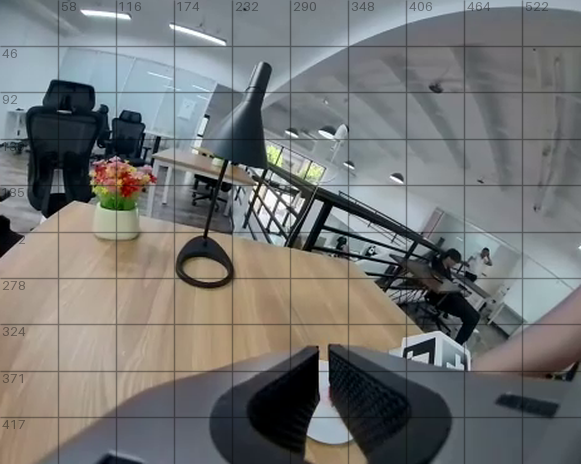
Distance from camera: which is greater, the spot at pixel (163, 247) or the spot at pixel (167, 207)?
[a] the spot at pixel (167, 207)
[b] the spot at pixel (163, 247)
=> [a]
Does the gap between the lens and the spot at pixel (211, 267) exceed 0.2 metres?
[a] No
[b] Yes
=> [b]
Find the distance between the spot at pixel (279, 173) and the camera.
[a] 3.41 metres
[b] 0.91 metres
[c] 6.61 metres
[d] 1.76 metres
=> [d]
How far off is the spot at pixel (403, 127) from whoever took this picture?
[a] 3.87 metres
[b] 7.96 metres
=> [a]
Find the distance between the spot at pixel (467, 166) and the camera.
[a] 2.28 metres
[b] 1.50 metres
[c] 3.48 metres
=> [c]
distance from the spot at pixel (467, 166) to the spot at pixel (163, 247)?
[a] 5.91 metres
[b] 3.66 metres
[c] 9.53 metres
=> [a]
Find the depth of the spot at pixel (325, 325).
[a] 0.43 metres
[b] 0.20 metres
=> [a]
